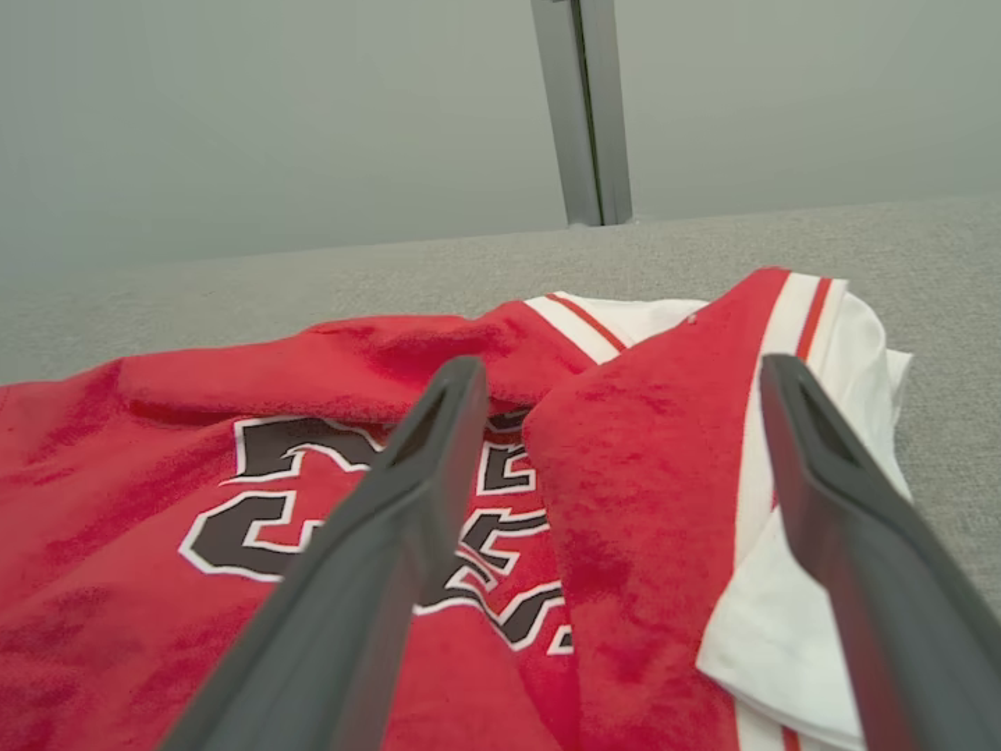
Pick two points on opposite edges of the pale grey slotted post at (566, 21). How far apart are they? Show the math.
Physical size ≈ 7.3 cm
Endpoints: (535, 25), (613, 16)
Apparent size = √((613 − 535)² + (25 − 16)²) = 79 px
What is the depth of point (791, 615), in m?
0.156
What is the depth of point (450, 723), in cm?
15.9
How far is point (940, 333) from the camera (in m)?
0.295
